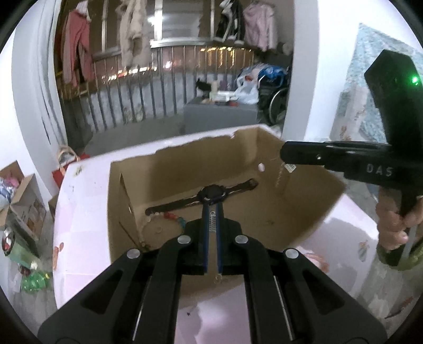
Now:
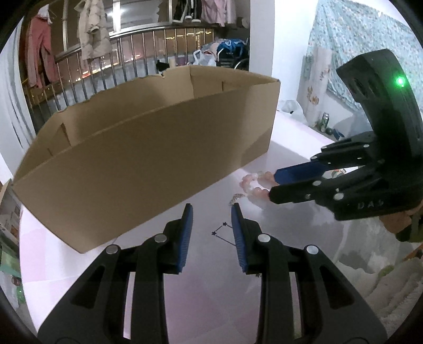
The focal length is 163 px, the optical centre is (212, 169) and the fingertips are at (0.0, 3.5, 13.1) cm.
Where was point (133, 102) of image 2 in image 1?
[198, 159]
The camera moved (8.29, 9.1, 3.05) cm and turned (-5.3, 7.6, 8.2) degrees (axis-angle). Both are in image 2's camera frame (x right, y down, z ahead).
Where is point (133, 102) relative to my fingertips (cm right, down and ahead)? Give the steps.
In image 1: (198, 159)
Lens distortion: too large to triangulate
Depth by eye: about 26.6 cm
Right of the camera: about -15.2 cm
Down from the camera: about -12.7 cm
From the fingertips = (right, down, depth) - fingertips = (-15.2, -12.7, 26.6) - (0.0, 3.5, 13.1) = (-15.2, -16.2, 13.5) cm
Between the fingers? no
